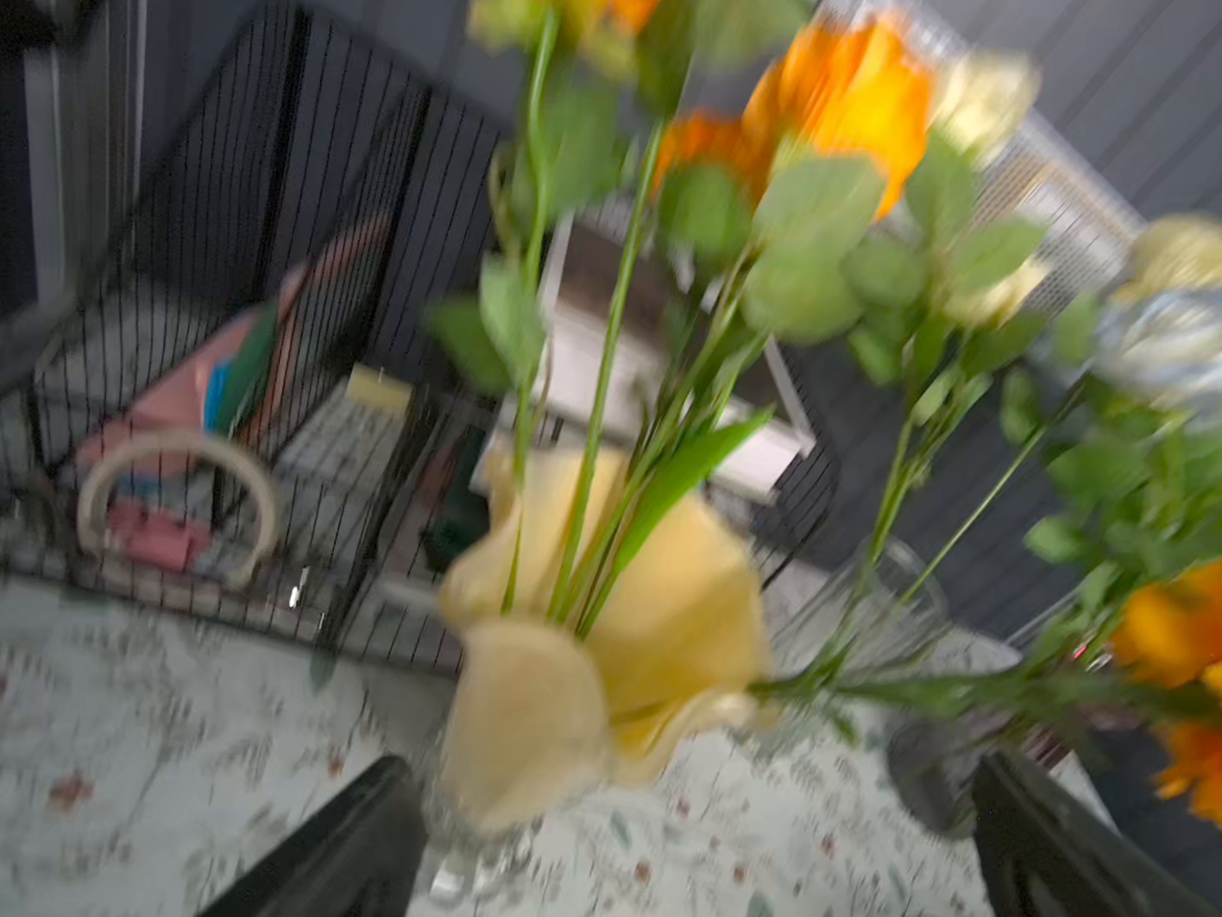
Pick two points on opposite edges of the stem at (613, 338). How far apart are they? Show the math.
Physical size ~ 20.4 cm
Edges: (557, 609), (658, 123)
Size in the image = sqrt((658 - 557)**2 + (609 - 123)**2) = 496 px
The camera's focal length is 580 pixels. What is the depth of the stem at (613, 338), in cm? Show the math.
Distance = focal length * physical size / size in the image = 580 * 20.4 / 496 = 23.9 cm
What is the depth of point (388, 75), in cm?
44.9
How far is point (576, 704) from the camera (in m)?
0.19
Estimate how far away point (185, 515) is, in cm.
36.7
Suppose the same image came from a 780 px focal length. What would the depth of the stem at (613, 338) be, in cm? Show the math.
Distance = focal length * physical size / size in the image = 780 * 20.4 / 496 = 32.1 cm
